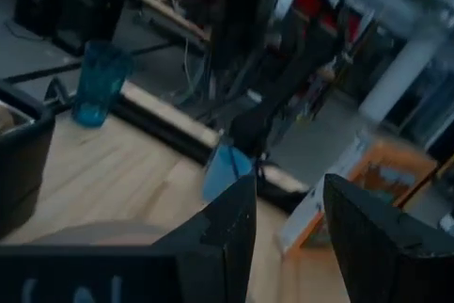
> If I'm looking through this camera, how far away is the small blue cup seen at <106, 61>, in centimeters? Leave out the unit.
56.7
